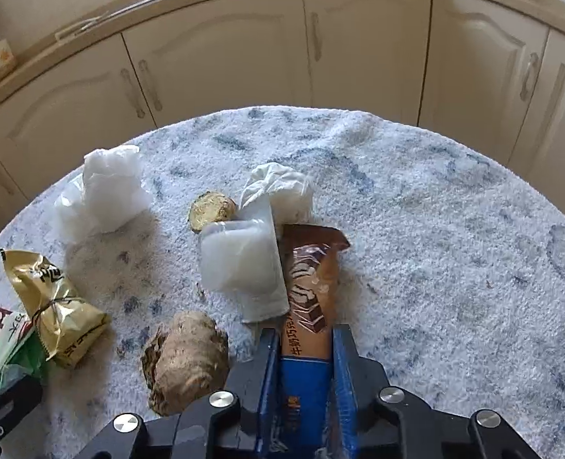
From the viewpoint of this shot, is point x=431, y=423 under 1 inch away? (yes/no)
no

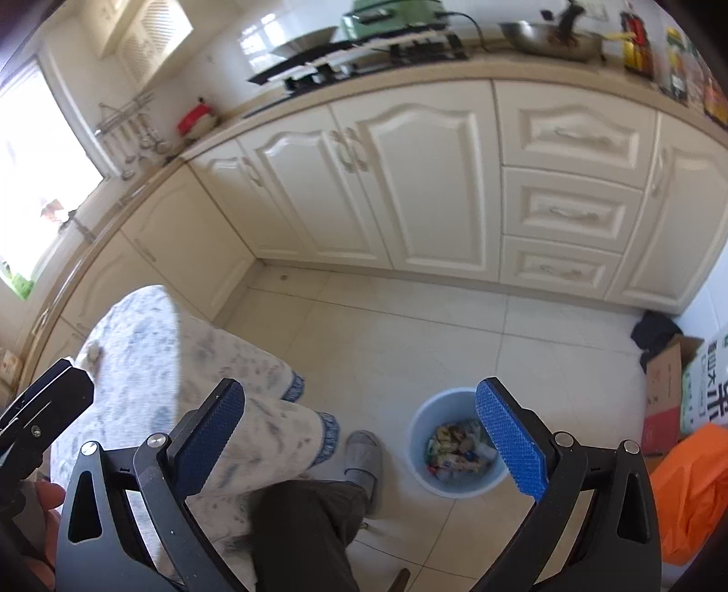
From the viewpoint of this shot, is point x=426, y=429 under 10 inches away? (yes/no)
no

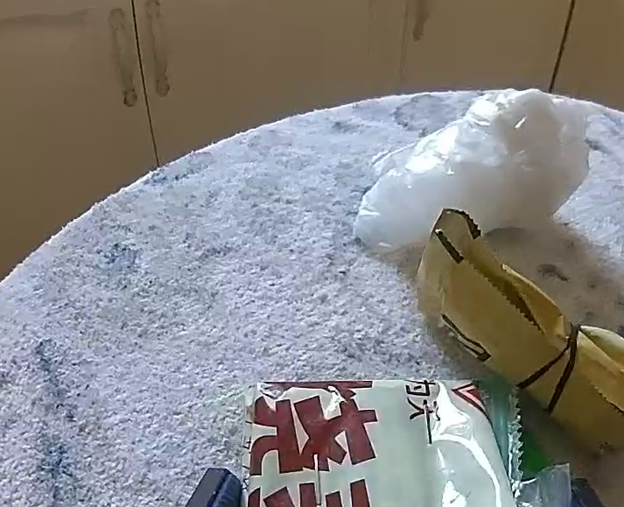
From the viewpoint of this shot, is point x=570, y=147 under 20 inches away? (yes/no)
yes

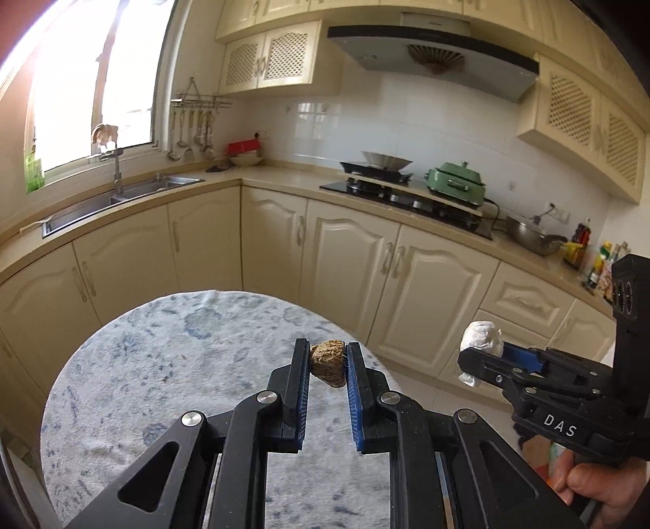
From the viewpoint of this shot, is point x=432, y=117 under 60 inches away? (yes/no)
yes

